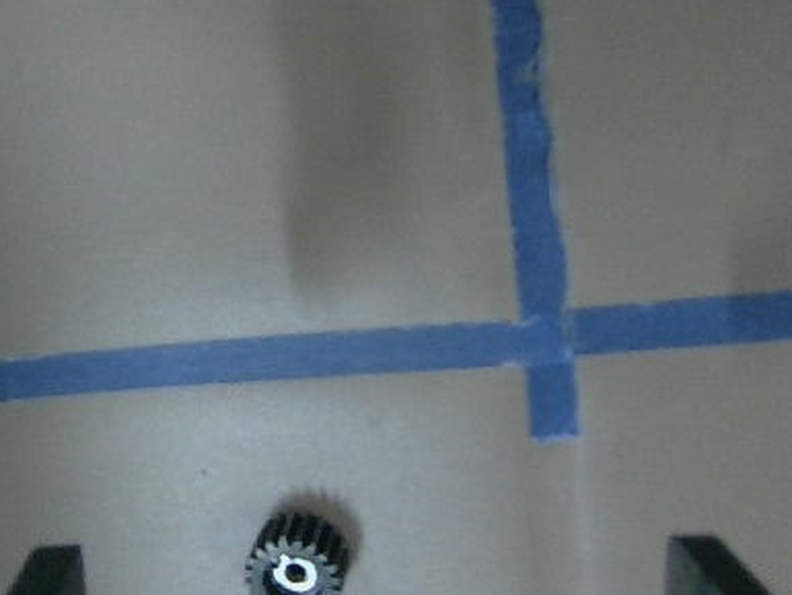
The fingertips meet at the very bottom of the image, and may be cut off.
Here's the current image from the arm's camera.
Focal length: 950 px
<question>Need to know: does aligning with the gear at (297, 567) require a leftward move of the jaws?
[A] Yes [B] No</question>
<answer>[A] Yes</answer>
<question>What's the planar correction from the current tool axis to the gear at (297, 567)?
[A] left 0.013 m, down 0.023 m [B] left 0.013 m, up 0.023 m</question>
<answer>[A] left 0.013 m, down 0.023 m</answer>
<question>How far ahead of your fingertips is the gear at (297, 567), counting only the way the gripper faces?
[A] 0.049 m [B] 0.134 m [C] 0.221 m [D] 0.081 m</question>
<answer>[A] 0.049 m</answer>
